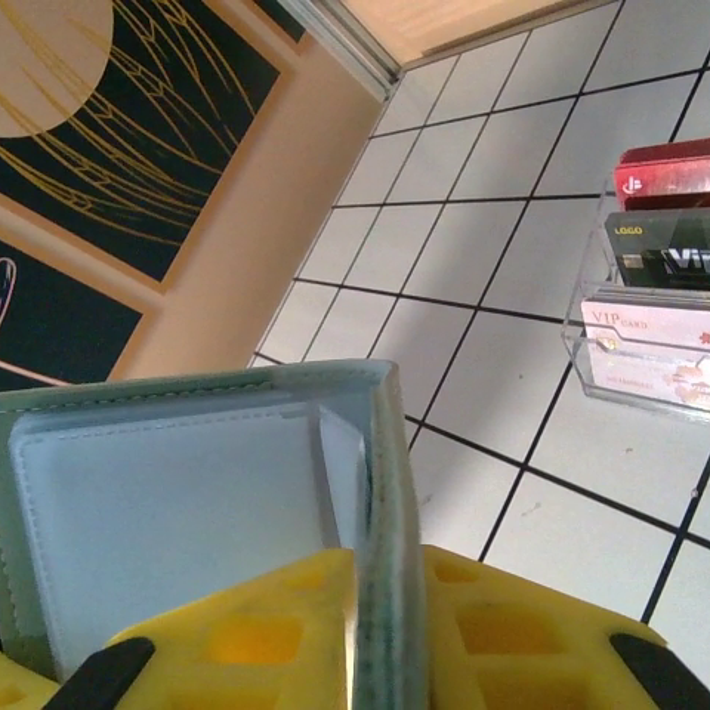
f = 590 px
lateral move to align with the card holder at column 130, row 499 ... 4.6 centimetres left
TCP to the card holder at column 130, row 499 along tool axis ... 1.9 centimetres
